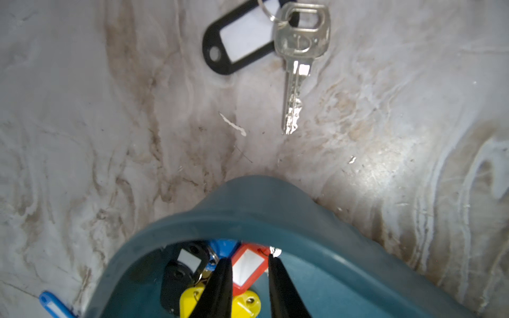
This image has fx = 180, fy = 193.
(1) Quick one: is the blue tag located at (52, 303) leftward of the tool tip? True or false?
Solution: true
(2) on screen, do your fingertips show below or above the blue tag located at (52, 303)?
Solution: The fingertips appear above the blue tag located at (52, 303) in the shot.
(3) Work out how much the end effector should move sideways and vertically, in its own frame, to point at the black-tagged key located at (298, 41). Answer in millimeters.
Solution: It's 21 mm to the right and 99 mm up.
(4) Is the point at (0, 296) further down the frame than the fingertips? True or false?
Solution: True.
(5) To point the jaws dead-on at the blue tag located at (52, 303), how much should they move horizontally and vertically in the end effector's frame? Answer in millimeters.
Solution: To line the gripper up with the blue tag located at (52, 303) in its own frame, it should move 199 mm to the left and 107 mm down.
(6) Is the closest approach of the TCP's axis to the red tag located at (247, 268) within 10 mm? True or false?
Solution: false
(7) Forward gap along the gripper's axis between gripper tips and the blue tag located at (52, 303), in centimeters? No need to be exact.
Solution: Looks like 4 cm.
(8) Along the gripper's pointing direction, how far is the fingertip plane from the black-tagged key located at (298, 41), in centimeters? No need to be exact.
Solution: Something like 4 cm.
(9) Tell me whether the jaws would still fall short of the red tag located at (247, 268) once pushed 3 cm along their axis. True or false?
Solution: false
